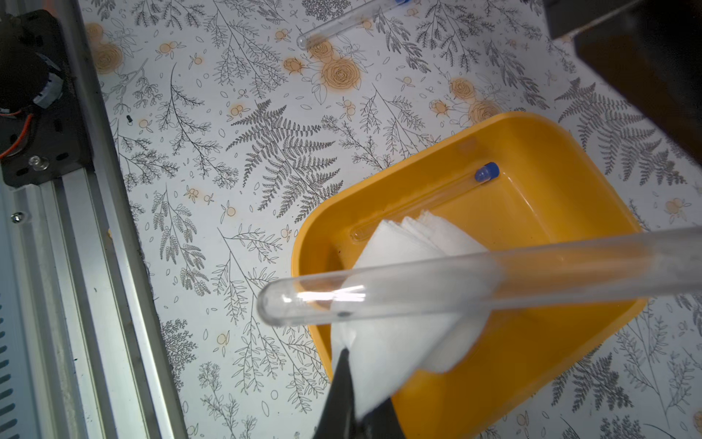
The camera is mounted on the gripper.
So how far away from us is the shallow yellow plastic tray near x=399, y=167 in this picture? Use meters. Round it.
0.18 meters.
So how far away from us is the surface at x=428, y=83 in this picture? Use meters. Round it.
0.29 meters.
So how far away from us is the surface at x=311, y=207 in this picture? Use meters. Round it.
0.24 meters.
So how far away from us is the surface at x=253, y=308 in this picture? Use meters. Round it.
0.22 meters.
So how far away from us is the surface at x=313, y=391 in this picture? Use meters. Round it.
0.20 meters.
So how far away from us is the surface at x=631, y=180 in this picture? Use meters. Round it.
0.27 meters.
